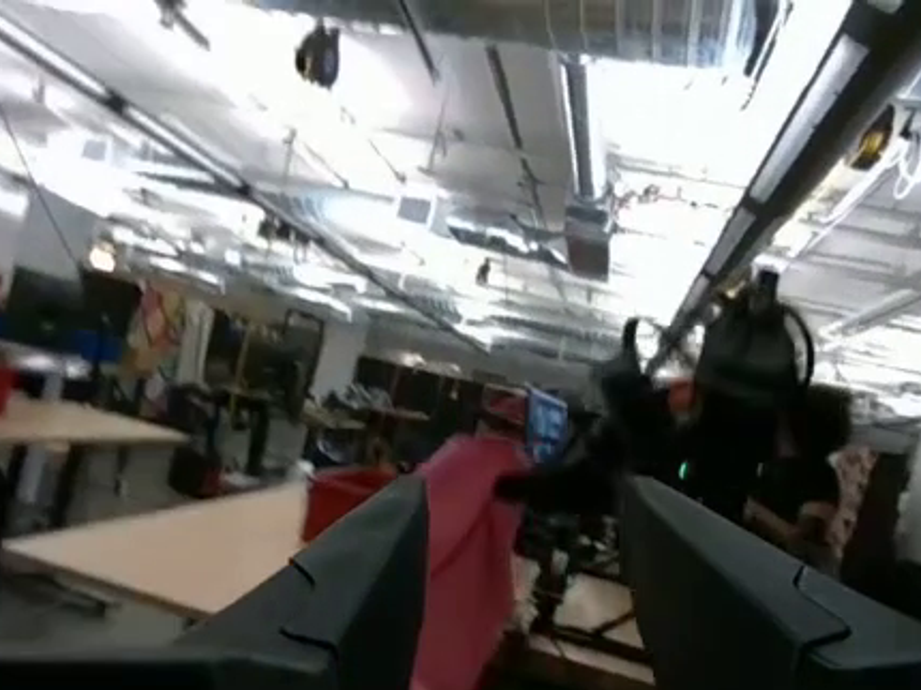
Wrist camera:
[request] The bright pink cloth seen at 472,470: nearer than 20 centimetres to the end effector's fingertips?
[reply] no
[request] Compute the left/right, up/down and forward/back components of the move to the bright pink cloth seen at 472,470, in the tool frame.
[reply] left by 1.0 centimetres, down by 18.5 centimetres and forward by 38.8 centimetres
